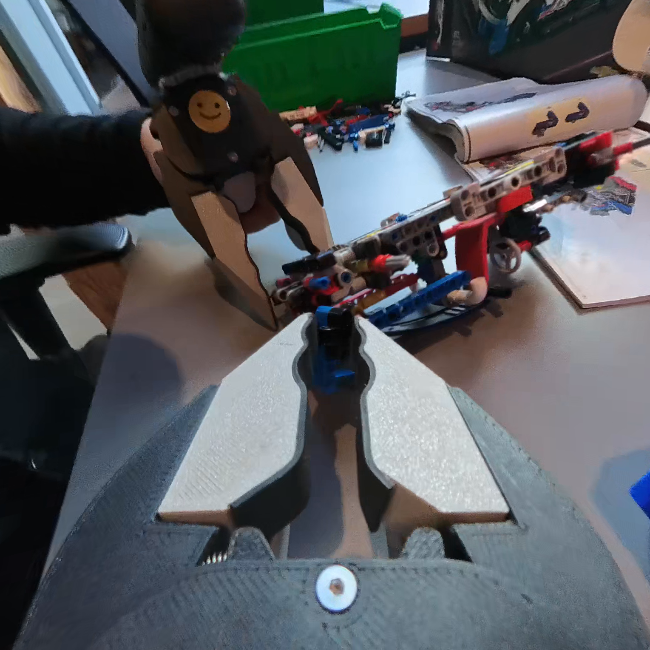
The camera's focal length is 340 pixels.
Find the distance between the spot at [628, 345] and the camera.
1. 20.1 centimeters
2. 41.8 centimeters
1. 20.1 centimeters
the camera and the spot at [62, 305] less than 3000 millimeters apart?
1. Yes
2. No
1. Yes
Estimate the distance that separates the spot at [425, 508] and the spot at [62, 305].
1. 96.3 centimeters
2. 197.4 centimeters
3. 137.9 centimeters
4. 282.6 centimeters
2. 197.4 centimeters
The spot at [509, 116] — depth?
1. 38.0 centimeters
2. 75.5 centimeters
1. 38.0 centimeters
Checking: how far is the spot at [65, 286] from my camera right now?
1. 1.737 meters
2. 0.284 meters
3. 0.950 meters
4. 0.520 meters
1. 1.737 meters
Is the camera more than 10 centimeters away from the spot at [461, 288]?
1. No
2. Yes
2. Yes
